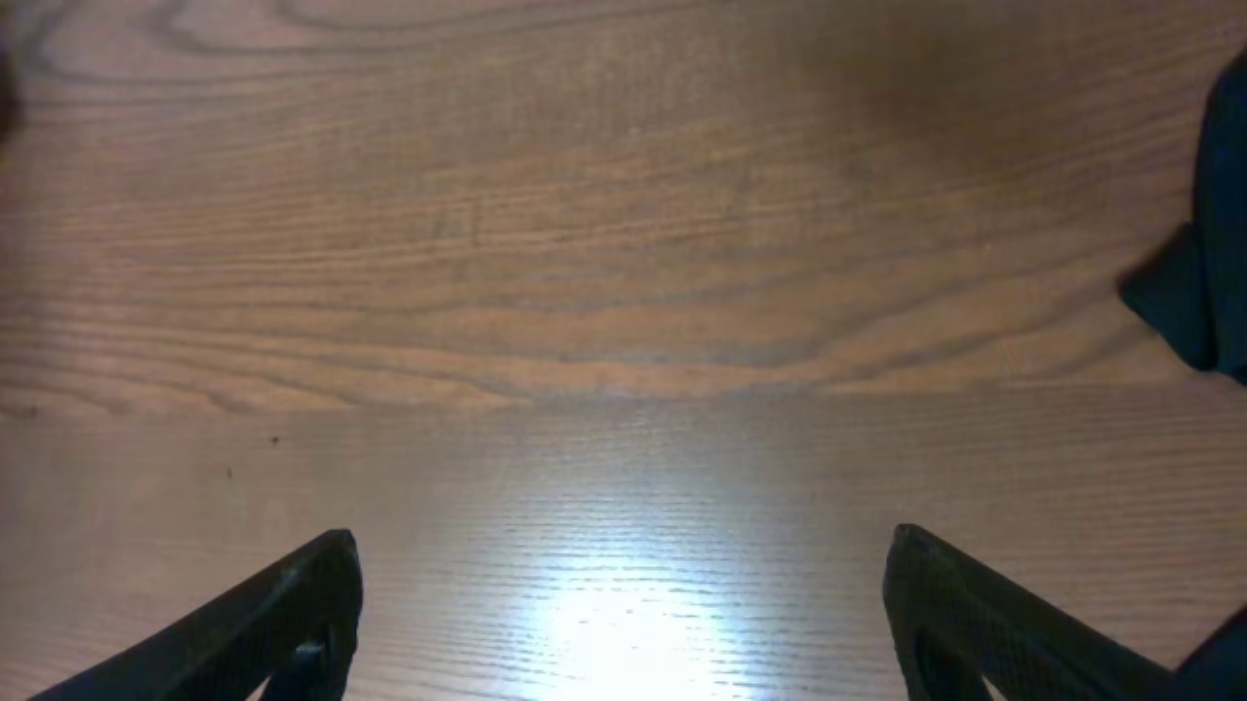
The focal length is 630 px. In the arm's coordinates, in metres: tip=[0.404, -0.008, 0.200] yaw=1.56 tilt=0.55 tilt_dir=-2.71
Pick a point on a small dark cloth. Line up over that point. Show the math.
Small dark cloth: pixel (1183, 291)
Going straight down, the gripper lands at: (732, 450)
Error right in the picture ~ 0.177 m
Error up in the picture ~ 0.068 m
Picture right, in the arm's axes = (cos(yaw), sin(yaw)) = (cos(1.56), sin(1.56)) = (0.011, 1.000)
Picture up, in the arm's axes = (-sin(yaw), cos(yaw)) = (-1.000, 0.011)
Move = error right * picture right + error up * picture up = 0.177 * (0.011, 1.000) + 0.068 * (-1.000, 0.011) = (-0.066, 0.178) m
New position = tip + move = (0.404, -0.008) + (-0.066, 0.178) = (0.338, 0.170) m
Distance to move = sqrt((-0.066)**2 + 0.178**2) = 0.190 m
Lined up to begin with (within 0.02 m)? 0.190 >= 0.02, so no
